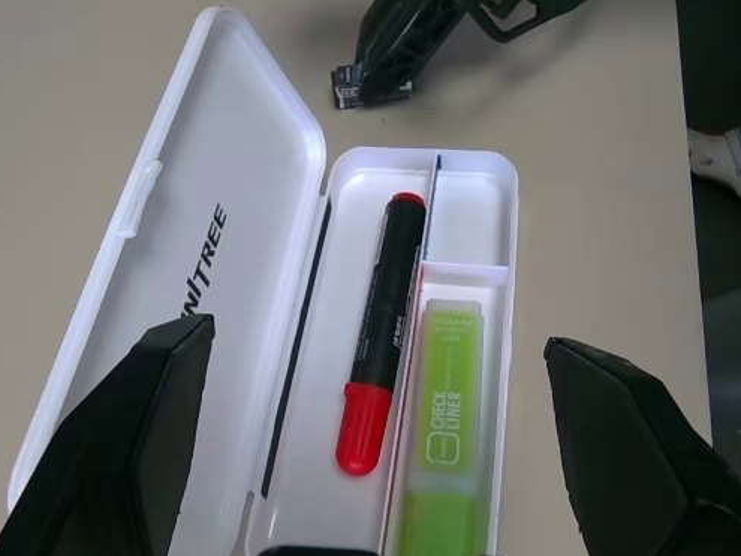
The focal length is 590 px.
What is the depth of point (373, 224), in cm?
27.6
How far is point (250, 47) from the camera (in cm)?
23.9
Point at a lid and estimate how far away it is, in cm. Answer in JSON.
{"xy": [169, 292], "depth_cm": 20.0}
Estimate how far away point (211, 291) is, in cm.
21.9
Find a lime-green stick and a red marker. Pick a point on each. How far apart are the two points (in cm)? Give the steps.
Lime-green stick: pixel (445, 441), depth ≈ 21.7 cm
Red marker: pixel (376, 339), depth ≈ 23.7 cm
Gap across the image ≈ 4.4 cm
Depth gap = 23.7 − 21.7 = 2.0 cm
Total distance = √(gap across the image² + depth gap²) = √(4.4² + 2.0²) = 4.8 cm
